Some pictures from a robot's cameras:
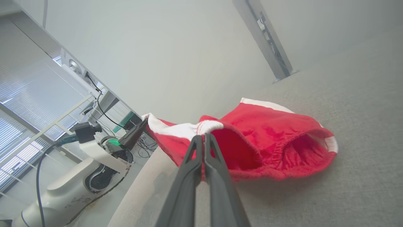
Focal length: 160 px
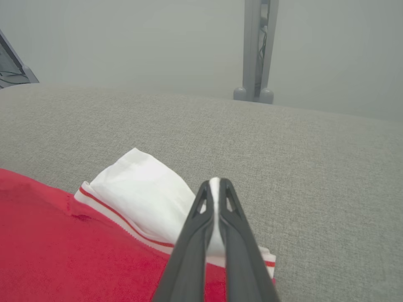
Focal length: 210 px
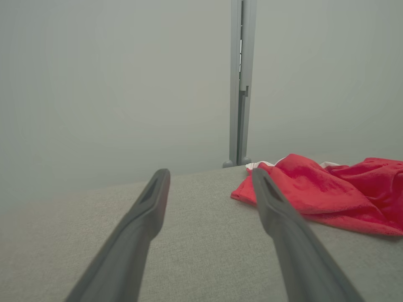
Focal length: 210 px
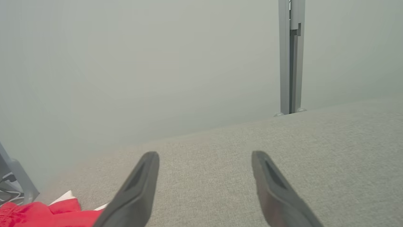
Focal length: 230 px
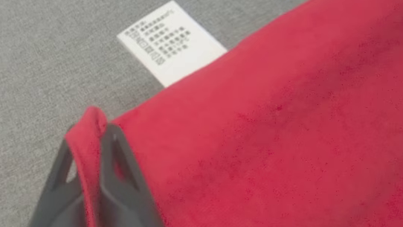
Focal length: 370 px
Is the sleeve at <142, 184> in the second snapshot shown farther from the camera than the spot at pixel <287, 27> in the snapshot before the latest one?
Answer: No
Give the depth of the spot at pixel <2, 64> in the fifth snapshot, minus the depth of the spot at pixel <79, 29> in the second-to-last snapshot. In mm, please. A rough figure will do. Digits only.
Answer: -467
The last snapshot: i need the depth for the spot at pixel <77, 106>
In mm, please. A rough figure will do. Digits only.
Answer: 165
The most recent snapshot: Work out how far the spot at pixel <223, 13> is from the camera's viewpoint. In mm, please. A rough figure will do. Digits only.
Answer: 192
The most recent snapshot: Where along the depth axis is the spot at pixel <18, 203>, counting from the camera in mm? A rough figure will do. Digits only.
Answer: 141
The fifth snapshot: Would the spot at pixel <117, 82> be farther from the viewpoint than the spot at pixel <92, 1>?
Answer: No
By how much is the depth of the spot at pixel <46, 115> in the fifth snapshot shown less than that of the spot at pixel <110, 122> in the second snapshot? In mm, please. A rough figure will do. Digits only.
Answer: 147
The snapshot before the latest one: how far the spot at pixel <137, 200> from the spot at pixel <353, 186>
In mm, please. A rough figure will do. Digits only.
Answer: 255
